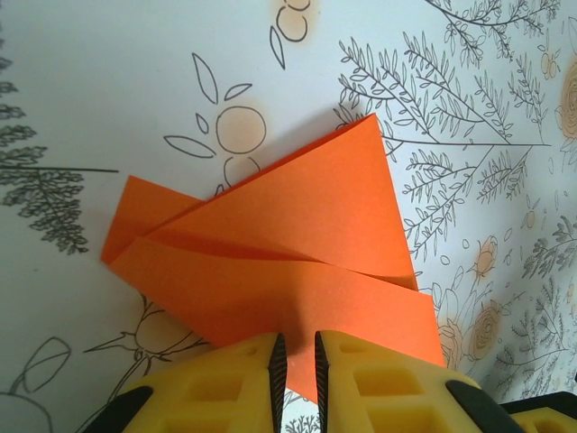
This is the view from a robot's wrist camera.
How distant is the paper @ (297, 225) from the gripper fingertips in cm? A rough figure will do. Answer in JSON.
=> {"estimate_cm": 3}
